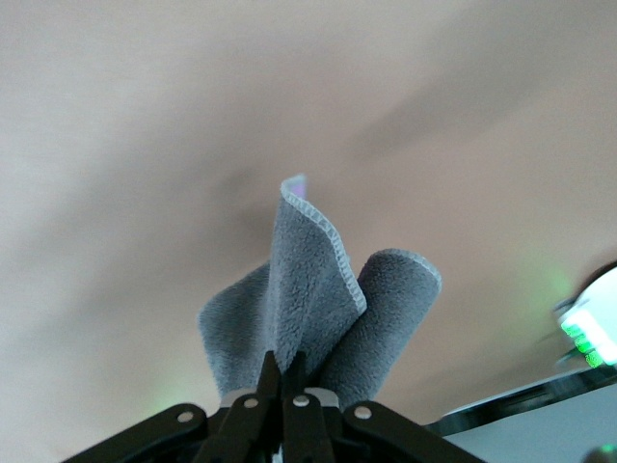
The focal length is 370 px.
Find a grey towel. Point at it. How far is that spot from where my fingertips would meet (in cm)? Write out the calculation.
Where the fingertips would meet: at (286, 368), depth ≈ 16.4 cm
Grey towel: at (303, 301), depth ≈ 14.9 cm
Forward = object depth − fingertip depth = 14.9 − 16.4 = -1.5 cm
Right of the fingertips ≈ 0.8 cm
Down from the fingertips ≈ -3.2 cm
Straight-line distance = √(forward² + right² + down²) = √((-1.5)² + 0.8² + (-3.2)²) = 3.6 cm
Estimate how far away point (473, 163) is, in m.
0.409
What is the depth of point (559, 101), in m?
0.370
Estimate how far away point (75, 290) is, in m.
0.505
